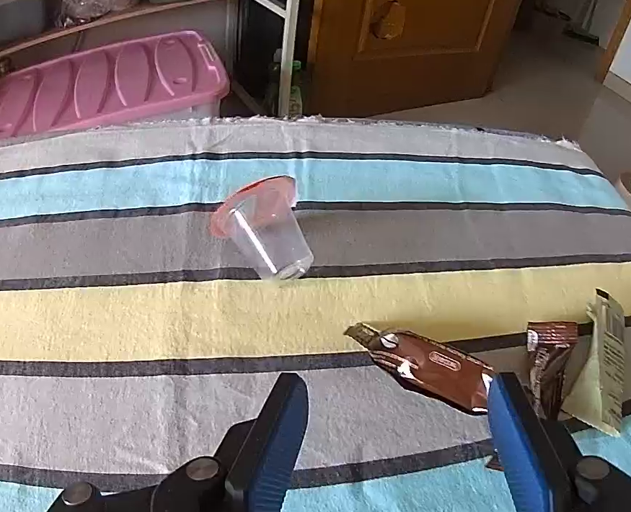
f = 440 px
Is the camera more than 0.4 metres away from the pink storage box @ (103, 88)?
Yes
Give me the depth of the spot at pixel (600, 382).
0.169 metres
Camera-to-pale green packet @ (605, 369) range?
0.175 metres
what depth is the striped tablecloth @ (117, 310) at
0.204 metres
So how far is the pink storage box @ (103, 88) from the pale green packet @ (605, 369)?
0.879 metres
I'd like to know the distance between the pink lid @ (279, 190) and the striped tablecloth @ (117, 310).
0.100 metres
Does the spot at pixel (575, 63) appear deeper in the image than the pink lid @ (279, 190)?
Yes
